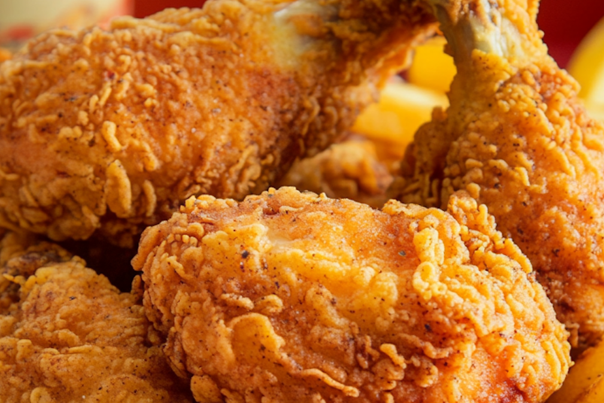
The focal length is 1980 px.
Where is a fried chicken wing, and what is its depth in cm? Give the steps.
Position in the image: (351, 318)
Edges: (143, 278), (567, 357)
Size in the image = sqrt((567 - 143)^2 + (357 - 278)^2) = 431 px
True size: about 7.5 cm
Distance from the camera = focal length * true size / size in the image = 1980 * 7.5 / 431 = 34.5 cm
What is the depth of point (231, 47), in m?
0.392
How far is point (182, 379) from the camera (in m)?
0.357
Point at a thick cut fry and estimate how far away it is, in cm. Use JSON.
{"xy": [602, 361], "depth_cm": 38.1}
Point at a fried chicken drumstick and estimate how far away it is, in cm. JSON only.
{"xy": [188, 95], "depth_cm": 38.4}
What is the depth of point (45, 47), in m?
0.396
